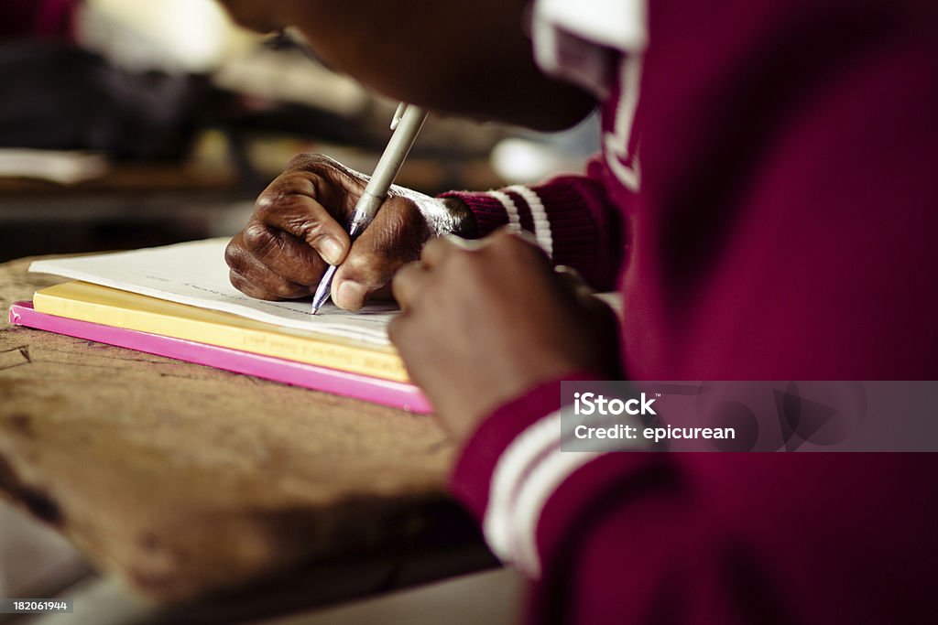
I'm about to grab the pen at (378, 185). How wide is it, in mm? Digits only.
10
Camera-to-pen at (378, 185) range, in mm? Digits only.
633
